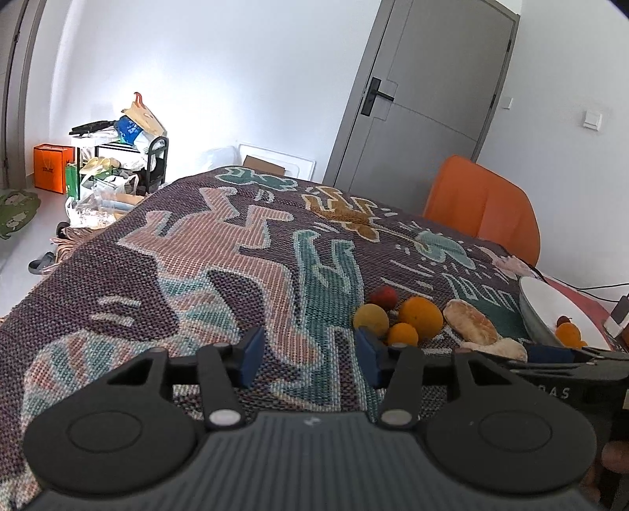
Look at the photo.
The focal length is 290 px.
Looking at the surface at (475,270) and the surface at (406,74), the one further back is the surface at (406,74).
Looking at the surface at (269,272) and the surface at (370,233), the one further back is the surface at (370,233).
Looking at the surface at (179,344) and the surface at (295,98), the one further back is the surface at (295,98).
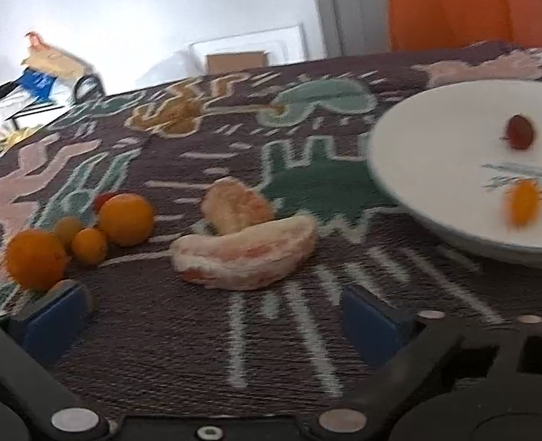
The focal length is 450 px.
Looking at the surface at (302,188) and the surface at (305,256), the one further back is the surface at (302,188).
Looking at the surface at (336,150) and the surface at (336,372), the one further back is the surface at (336,150).
Looking at the surface at (40,16) and the surface at (262,73), the one further back is the surface at (40,16).
